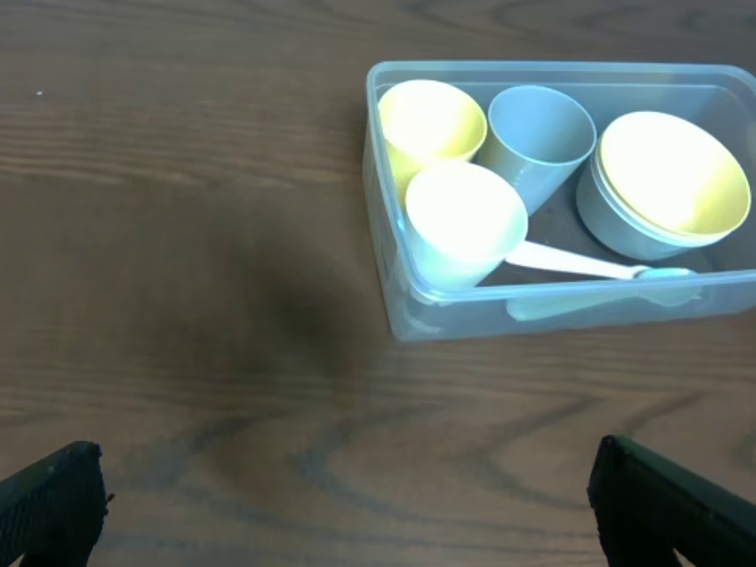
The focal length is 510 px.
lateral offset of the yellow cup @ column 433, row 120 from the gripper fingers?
Right: 7.0 cm
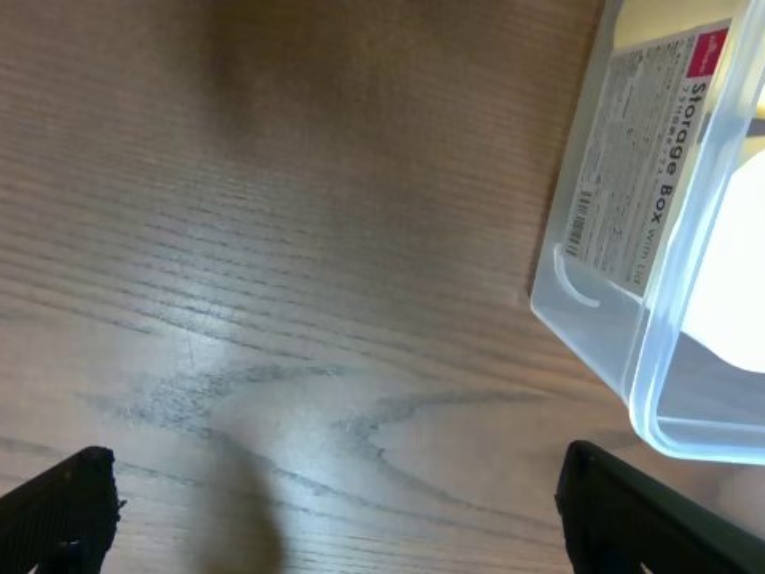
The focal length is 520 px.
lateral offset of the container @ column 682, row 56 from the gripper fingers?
Right: 10.8 cm
